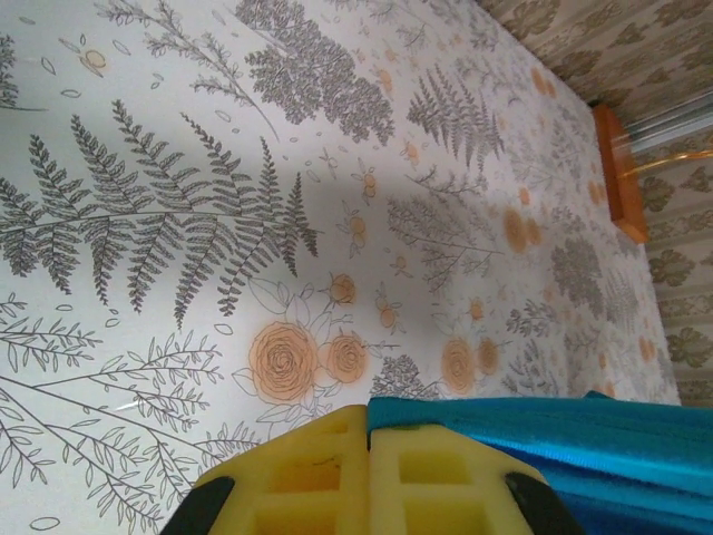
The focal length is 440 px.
Which is farther away in this picture, the spot at <564, 245> or the spot at <178, 446>?
[A] the spot at <564, 245>
[B] the spot at <178, 446>
Answer:
[A] the spot at <564, 245>
Depth estimate for the spot at <611, 196>, please.
[A] 32.2 centimeters
[B] 66.7 centimeters
[C] 7.5 centimeters
[D] 15.5 centimeters
Answer:
[B] 66.7 centimeters
Along the viewing direction, how far away is the spot at <56, 301>?
[A] 34.0 centimeters
[B] 15.7 centimeters
Answer:
[B] 15.7 centimeters
